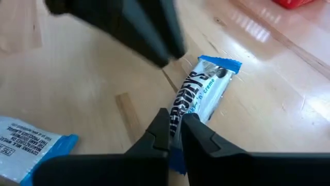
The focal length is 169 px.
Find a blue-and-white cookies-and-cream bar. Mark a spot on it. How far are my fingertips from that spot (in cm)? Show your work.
Where the fingertips would meet: pixel (180, 120), depth ≈ 10.9 cm
Blue-and-white cookies-and-cream bar: pixel (198, 93), depth ≈ 10.7 cm
Ahead = object depth - fingertip depth = 10.7 - 10.9 = -0.2 cm
Right of the fingertips ≈ 1.2 cm
Down from the fingertips ≈ -1.8 cm
Total distance = sqrt(ahead^2 + right^2 + down^2) = sqrt((-0.2)^2 + 1.2^2 + (-1.8)^2) = 2.2 cm
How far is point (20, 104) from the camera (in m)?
0.103
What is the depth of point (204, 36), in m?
0.142
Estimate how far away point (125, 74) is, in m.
0.119
